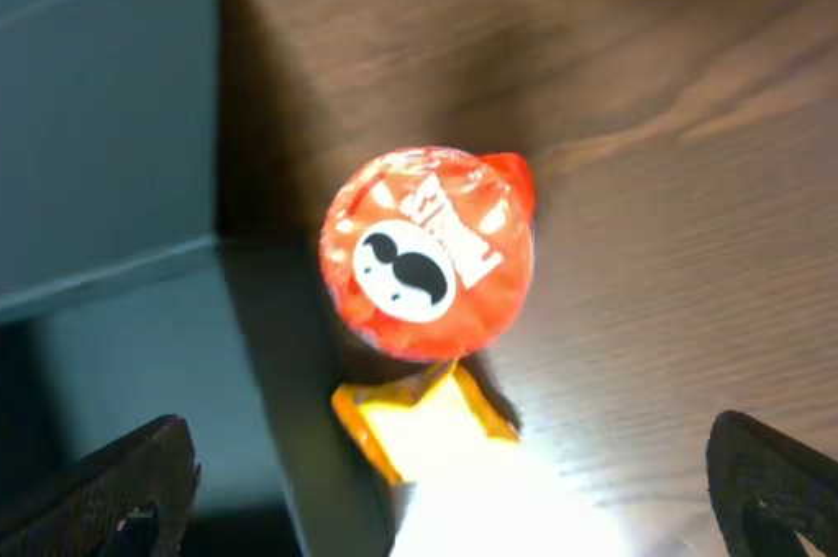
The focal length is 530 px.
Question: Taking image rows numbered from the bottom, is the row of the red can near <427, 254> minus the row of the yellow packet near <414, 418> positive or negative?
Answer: Positive.

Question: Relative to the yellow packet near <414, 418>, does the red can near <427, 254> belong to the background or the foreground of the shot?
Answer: The foreground.

